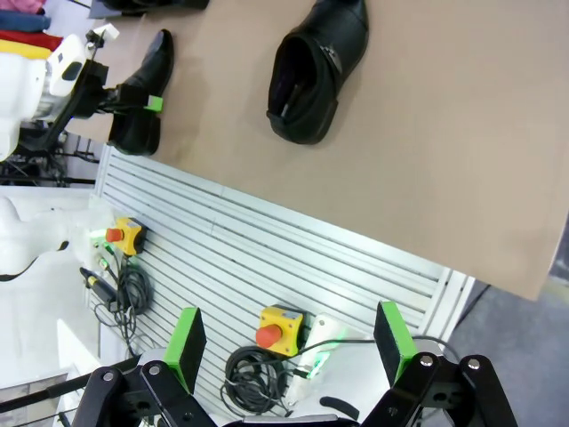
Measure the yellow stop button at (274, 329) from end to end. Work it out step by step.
Actual span: about 7.1 cm
Edge pixels: (259, 326), (298, 334)
Span in the image = sqrt((298 - 259)^2 + (334 - 326)^2) = 40 px
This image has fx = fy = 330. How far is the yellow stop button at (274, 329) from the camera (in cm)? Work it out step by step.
Distance = focal length * actual span / span in the image = 330 * 7.1 / 40 = 58.6 cm
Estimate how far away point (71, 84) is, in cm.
34.0
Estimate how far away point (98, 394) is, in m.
0.08
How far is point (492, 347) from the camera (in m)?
1.03
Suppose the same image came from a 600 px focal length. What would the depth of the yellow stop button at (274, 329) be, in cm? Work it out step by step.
Distance = focal length * actual span / span in the image = 600 * 7.1 / 40 = 106.5 cm
